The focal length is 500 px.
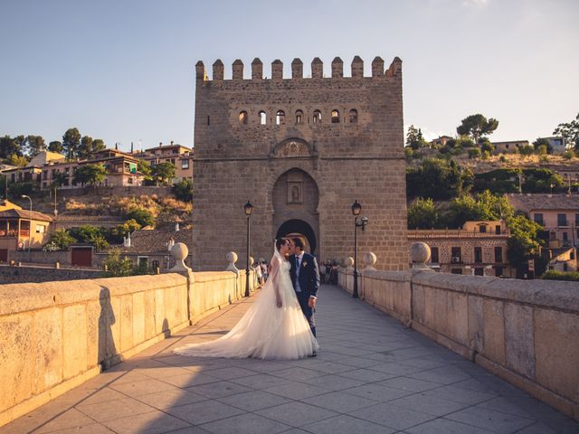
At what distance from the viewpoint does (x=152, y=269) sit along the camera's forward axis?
4662cm

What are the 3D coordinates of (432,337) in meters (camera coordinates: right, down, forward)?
(2.12, 1.79, 7.35)

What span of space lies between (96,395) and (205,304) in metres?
6.79

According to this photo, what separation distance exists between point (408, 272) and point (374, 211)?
55.5ft

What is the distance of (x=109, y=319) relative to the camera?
5477 millimetres

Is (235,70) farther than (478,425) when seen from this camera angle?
Yes

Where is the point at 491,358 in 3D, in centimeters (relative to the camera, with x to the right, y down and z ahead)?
(210, 147, 515)

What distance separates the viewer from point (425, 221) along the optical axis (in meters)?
62.2

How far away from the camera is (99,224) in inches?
2739

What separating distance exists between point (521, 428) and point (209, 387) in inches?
103

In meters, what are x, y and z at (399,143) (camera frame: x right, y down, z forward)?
(5.71, -3.83, 25.80)

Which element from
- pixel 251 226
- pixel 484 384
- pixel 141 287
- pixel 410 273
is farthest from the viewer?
pixel 251 226

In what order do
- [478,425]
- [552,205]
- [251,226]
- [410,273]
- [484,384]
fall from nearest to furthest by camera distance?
[478,425] < [484,384] < [410,273] < [251,226] < [552,205]

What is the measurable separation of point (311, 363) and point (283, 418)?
7.29 ft

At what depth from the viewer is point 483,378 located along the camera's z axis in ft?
16.1

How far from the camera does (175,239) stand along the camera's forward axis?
50.0 metres

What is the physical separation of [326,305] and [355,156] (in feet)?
44.7

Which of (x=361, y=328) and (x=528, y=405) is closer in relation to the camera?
(x=528, y=405)

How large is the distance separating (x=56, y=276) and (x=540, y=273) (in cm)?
4766

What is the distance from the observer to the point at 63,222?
67375 mm

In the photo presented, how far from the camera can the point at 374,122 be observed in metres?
25.9

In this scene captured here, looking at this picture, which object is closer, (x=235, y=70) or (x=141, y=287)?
(x=141, y=287)

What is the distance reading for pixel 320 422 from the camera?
11.6ft
